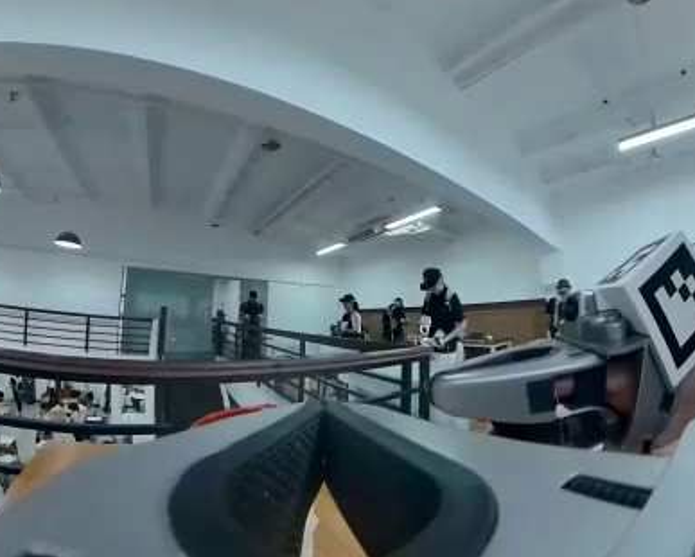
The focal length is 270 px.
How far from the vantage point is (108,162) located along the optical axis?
337.6 centimetres

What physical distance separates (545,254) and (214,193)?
6.141 meters

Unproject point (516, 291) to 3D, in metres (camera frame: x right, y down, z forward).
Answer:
(3.092, 0.260, 4.637)

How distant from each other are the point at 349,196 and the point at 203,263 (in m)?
3.731

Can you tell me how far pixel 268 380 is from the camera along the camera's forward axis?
103.1 cm

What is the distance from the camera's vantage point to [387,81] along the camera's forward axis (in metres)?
1.718

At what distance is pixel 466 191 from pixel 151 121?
390.5cm

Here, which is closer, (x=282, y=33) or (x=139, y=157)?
(x=282, y=33)

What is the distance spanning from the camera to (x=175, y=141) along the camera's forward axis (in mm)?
3281

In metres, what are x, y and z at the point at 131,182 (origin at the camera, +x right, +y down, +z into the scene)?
(-4.124, -1.856, 4.125)

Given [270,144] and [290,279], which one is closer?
[270,144]

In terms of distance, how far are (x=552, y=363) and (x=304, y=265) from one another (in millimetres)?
6875

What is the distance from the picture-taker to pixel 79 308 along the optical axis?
173.08 inches

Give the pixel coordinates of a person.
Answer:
(437, 308)

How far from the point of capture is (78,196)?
162.07 inches

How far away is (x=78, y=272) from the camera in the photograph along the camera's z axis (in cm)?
443.2

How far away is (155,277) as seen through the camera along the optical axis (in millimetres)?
5638

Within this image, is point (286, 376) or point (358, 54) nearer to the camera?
point (286, 376)
